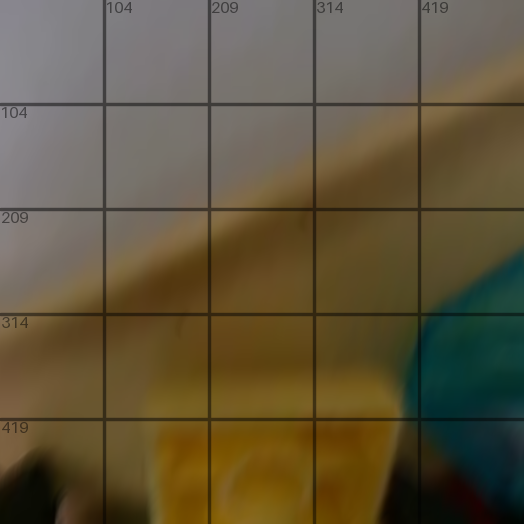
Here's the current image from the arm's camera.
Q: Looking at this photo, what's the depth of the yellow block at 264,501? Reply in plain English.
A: About 2.9 inches from the camera.
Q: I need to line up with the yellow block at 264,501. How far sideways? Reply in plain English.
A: Roughly 0.3 inches right.
